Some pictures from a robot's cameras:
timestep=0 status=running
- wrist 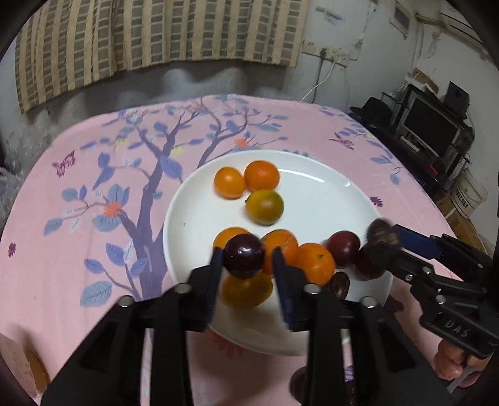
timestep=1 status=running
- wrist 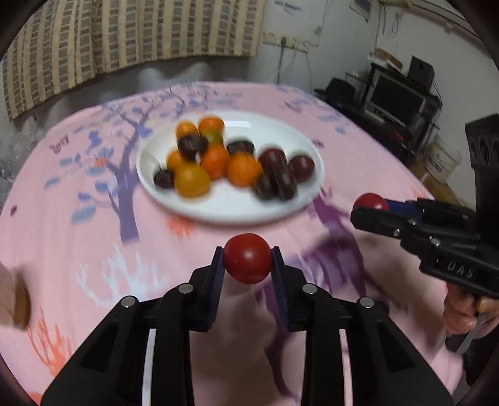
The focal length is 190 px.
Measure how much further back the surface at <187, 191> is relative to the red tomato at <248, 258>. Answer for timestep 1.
0.091 m
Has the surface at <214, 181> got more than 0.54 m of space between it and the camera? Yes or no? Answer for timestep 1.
No
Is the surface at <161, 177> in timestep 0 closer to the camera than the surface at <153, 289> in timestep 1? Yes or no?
No
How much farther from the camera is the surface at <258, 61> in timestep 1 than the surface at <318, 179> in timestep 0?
0.610 m
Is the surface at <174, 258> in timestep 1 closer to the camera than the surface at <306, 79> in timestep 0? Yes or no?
Yes
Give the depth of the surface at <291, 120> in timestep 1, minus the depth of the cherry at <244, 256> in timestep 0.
0.302 m
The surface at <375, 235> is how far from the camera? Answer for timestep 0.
0.127 m
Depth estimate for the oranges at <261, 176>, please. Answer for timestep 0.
0.225 m
